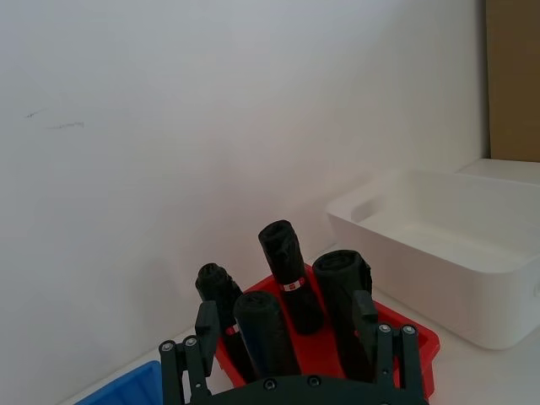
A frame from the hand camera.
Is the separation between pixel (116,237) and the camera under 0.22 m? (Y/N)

N

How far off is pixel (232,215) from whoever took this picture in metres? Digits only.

0.550

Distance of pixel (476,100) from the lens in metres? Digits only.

0.800

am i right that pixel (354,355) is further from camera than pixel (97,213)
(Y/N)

N

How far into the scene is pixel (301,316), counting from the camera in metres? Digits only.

0.437

